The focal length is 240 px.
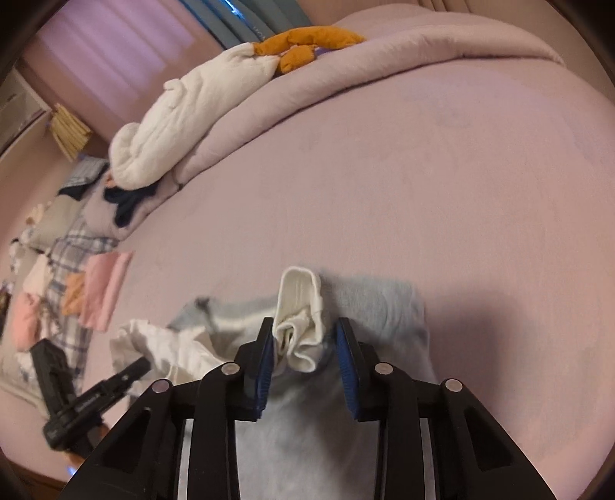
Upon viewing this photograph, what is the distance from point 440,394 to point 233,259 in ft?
0.875

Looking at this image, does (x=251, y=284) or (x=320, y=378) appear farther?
(x=251, y=284)

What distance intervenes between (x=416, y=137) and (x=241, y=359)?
28.5 cm

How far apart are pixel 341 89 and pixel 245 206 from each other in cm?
30.7

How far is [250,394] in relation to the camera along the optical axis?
0.222ft

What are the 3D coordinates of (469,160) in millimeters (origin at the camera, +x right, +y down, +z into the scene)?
(164, -104, 182)

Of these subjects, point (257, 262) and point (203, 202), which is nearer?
point (257, 262)

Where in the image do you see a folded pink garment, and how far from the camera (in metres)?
(103, 289), 0.523 metres

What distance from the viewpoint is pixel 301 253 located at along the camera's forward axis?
23.3 centimetres

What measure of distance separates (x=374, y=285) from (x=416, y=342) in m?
0.055

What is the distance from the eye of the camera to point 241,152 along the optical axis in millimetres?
463

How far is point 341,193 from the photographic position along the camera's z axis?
24.5 cm

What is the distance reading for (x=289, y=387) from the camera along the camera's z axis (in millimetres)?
161

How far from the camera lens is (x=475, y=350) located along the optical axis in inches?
4.68

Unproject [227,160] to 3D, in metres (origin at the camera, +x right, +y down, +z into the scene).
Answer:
(-0.183, -0.238, 0.487)

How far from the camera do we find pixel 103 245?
0.722 metres

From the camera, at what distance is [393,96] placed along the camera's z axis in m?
0.299

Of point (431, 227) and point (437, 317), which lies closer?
point (437, 317)
